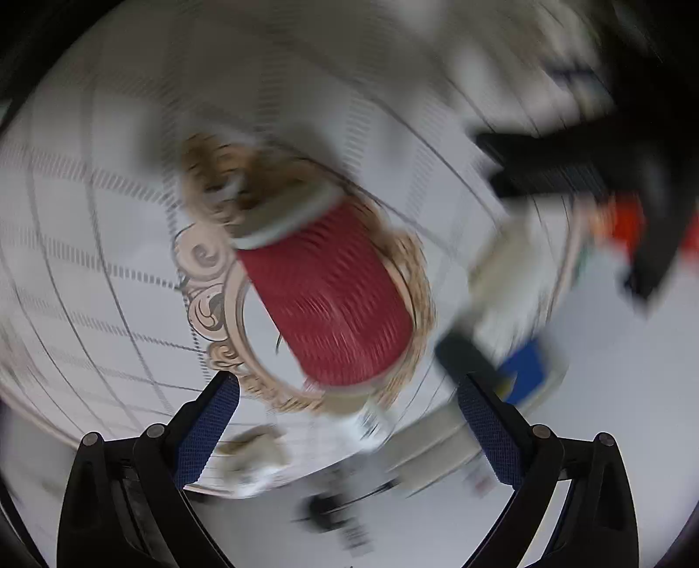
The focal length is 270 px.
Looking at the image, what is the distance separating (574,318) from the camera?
75.6 cm

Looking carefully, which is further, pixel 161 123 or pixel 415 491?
pixel 415 491

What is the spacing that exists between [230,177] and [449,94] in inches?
8.01

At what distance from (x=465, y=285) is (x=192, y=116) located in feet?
1.16

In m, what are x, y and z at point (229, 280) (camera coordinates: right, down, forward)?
(-0.095, -0.013, 0.200)

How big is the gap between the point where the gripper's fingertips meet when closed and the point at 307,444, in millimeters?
375

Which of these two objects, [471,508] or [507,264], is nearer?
[507,264]

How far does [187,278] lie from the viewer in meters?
0.18

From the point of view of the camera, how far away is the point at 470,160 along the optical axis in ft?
0.76

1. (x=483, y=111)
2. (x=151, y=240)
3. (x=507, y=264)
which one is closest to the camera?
(x=151, y=240)

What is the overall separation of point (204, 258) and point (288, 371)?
0.16m

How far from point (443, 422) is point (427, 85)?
1.12m

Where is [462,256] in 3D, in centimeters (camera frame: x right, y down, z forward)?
(13.9, -4.9, 30.3)

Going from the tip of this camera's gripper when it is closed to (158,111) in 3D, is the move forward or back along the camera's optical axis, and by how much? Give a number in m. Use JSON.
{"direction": "back", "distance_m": 0.023}

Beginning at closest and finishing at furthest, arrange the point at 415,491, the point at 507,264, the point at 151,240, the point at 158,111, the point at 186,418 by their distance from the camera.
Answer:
the point at 186,418
the point at 158,111
the point at 151,240
the point at 507,264
the point at 415,491

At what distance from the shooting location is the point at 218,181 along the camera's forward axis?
154 millimetres

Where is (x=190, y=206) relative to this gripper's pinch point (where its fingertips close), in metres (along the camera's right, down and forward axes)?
(-0.110, -0.099, 0.026)

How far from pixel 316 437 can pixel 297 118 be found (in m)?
0.45

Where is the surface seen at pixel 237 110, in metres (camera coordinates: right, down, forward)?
(-0.070, -0.118, 0.130)

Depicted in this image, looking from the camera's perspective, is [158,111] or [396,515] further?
[396,515]

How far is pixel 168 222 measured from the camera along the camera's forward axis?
0.15m

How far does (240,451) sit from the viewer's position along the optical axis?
36.0cm

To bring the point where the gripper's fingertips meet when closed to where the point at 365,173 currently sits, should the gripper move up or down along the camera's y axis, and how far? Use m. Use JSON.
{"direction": "up", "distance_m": 0.134}

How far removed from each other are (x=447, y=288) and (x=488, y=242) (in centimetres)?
8.3

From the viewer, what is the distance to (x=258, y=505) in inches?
75.24

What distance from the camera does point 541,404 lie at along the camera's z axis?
1.17 m

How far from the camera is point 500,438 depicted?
0.232ft
